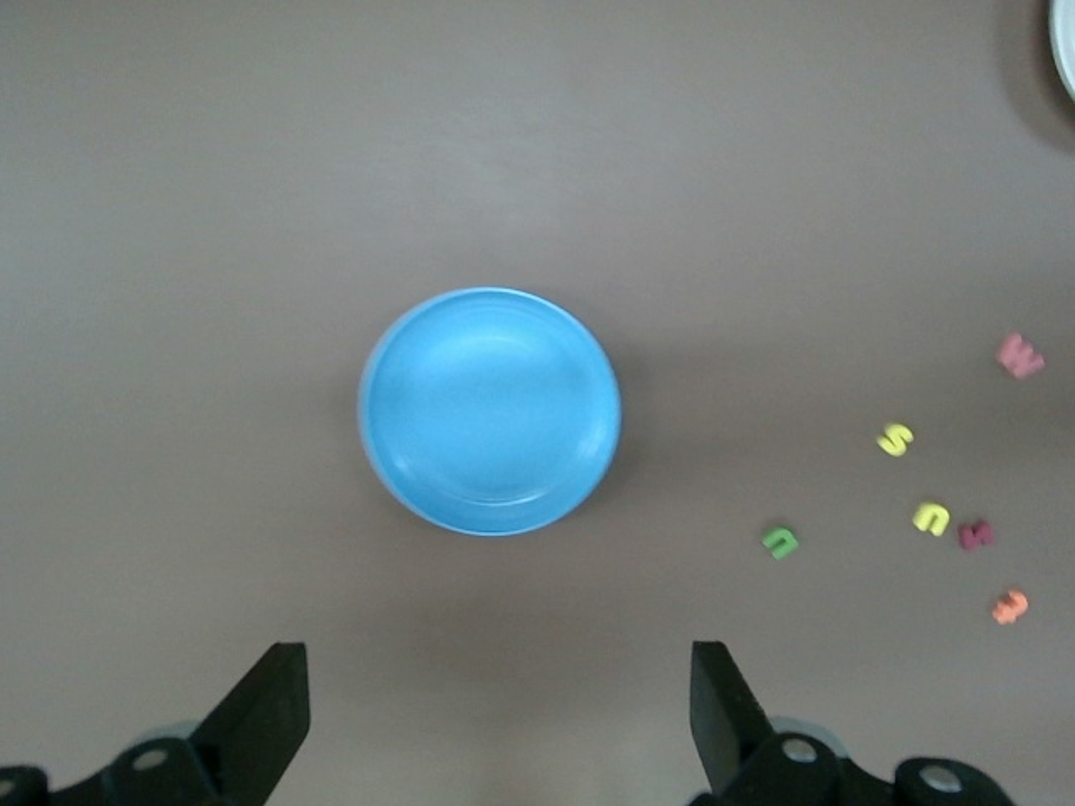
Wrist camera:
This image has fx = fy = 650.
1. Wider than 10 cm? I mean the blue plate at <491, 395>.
Yes
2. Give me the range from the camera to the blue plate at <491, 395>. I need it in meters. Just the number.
0.517
